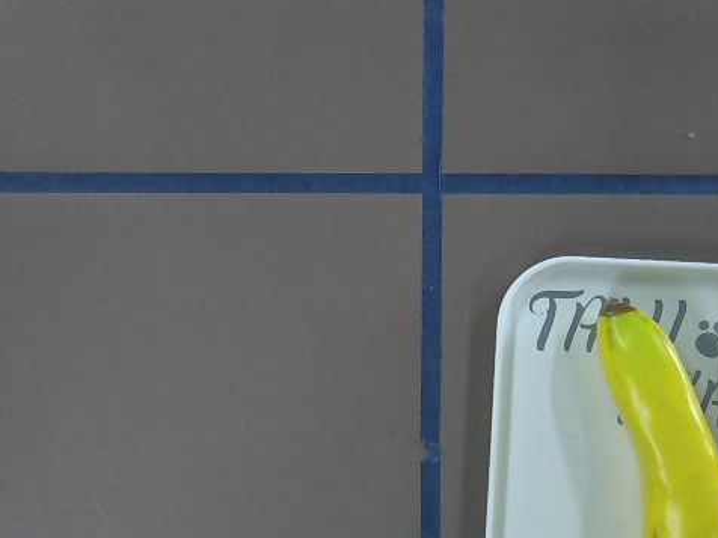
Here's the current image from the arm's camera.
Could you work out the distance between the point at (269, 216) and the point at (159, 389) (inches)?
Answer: Best guess: 4.2 in.
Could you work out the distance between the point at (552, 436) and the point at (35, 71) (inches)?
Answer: Best guess: 12.5 in.
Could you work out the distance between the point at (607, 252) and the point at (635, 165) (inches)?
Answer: Best guess: 1.8 in.
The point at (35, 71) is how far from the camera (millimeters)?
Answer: 355 mm or so.
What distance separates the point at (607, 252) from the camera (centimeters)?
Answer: About 35.1 cm from the camera.
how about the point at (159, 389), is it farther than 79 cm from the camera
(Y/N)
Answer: N
